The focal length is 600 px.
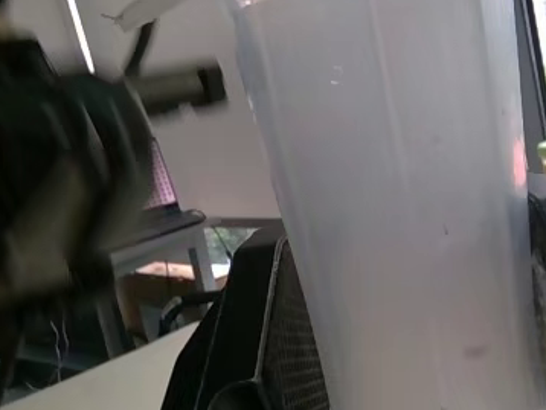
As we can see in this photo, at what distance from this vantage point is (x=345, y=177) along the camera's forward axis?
7.2 cm

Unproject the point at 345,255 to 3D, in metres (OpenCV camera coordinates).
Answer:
(0.009, 0.006, 0.076)

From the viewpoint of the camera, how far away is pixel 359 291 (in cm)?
7.8

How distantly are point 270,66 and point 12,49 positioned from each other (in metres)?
0.09

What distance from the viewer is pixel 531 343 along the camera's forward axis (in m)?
0.08

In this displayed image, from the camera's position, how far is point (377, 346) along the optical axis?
80 millimetres

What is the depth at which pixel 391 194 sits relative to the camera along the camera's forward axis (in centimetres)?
7.1

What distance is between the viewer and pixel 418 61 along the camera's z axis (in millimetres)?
67

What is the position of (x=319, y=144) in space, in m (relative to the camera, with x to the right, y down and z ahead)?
(0.006, -0.007, 0.073)

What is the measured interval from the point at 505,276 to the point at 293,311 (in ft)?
0.10

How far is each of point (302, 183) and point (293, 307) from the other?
0.02 metres

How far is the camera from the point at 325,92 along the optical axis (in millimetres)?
70

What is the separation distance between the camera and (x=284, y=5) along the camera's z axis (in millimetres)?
69

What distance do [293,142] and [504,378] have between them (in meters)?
0.04

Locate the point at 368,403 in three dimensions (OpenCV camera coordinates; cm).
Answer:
(1.3, 2.7, 8.2)

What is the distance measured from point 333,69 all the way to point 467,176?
0.068 feet

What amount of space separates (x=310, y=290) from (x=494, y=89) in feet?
0.12

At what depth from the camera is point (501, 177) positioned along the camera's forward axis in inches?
2.84
